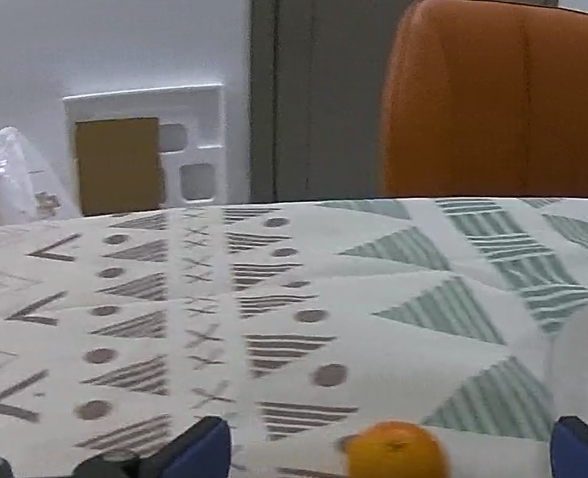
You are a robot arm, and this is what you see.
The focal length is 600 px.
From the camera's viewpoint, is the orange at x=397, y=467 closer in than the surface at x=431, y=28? Yes.
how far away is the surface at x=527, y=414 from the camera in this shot Roughly 27.5cm.
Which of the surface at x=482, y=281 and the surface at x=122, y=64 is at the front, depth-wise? The surface at x=482, y=281.
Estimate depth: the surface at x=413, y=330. Roughly 33.6cm.
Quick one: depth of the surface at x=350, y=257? Roughly 41.8cm.
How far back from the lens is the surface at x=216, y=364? Roughly 31.7cm.
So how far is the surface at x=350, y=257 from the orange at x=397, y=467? Roughly 21.0cm.
